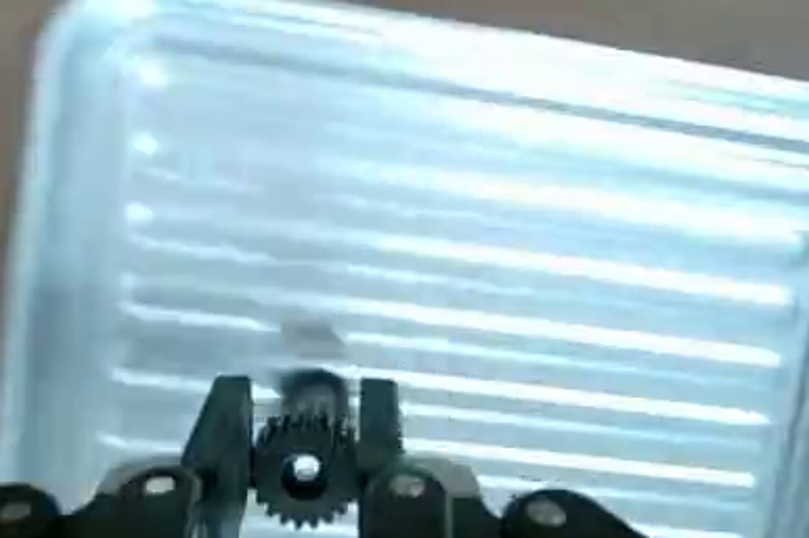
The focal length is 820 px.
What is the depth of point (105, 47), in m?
0.217
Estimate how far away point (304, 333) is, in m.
0.236
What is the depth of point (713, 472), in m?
0.253
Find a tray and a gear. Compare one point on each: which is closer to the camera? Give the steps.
Tray: pixel (625, 271), depth ≈ 24.5 cm
Gear: pixel (302, 451), depth ≈ 15.0 cm
Compare the depths: 15.0 < 24.5
Answer: gear
